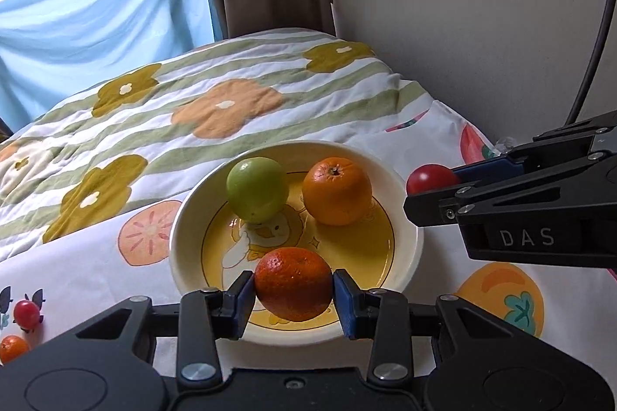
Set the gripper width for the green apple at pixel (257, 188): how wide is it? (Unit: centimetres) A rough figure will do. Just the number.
5

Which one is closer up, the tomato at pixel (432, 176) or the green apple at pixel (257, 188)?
tomato

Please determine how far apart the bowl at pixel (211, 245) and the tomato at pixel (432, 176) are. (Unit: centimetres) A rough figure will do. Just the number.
19

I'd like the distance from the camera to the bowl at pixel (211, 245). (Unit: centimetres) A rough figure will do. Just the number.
27

